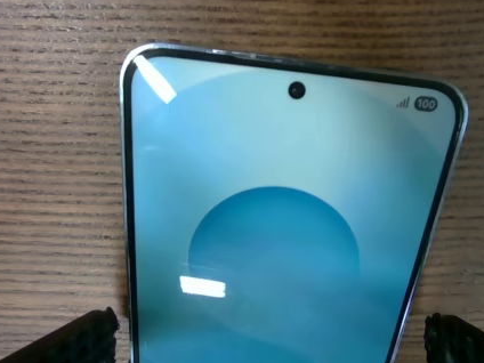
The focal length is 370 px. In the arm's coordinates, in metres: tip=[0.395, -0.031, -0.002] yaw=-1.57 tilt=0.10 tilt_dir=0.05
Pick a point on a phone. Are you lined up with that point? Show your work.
Phone: at (291, 153)
Going straight down, the gripper lands at: (274, 324)
Offset right in the picture ≈ 0.003 m
Offset up in the picture ≈ 0.046 m
Picture right, in the arm's axes = (cos(yaw), sin(yaw)) = (cos(-1.57), sin(-1.57)) = (0.001, -1.000)
Picture up, in the arm's axes = (-sin(yaw), cos(yaw)) = (1.000, 0.001)
Move = offset right × picture right + offset up × picture up = 0.003 × (0.001, -1.000) + 0.046 × (1.000, 0.001) = (0.046, -0.003) m
Goal = tip + move = (0.395, -0.031) + (0.046, -0.003) = (0.441, -0.034) m
Length of the move = √(0.046² + (-0.003)²) = 0.046 m
Lined up (within 0.02 m)? 0.046 ≥ 0.02, so no
